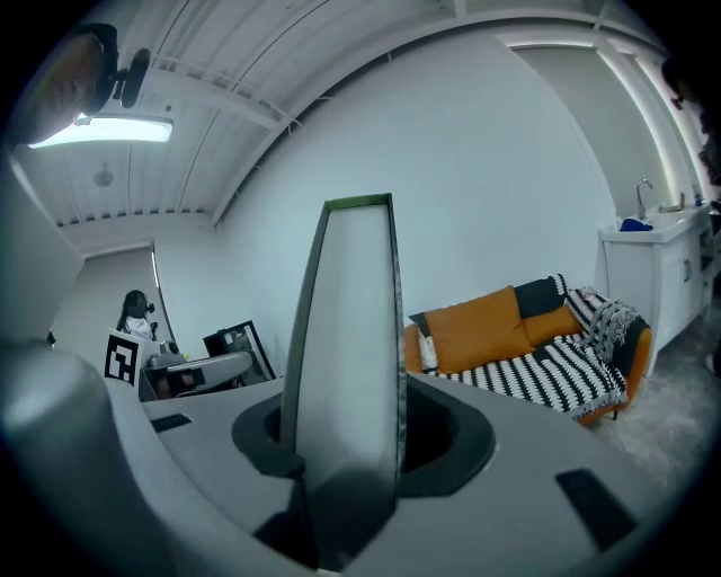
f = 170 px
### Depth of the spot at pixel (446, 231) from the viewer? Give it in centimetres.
about 94.6 centimetres

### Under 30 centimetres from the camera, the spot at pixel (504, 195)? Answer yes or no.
no

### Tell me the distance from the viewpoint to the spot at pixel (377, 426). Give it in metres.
about 0.065 metres

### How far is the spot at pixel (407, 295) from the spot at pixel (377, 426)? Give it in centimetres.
about 111.3 centimetres

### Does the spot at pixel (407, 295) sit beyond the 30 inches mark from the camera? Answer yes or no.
yes

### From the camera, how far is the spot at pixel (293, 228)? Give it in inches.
about 58.6 inches

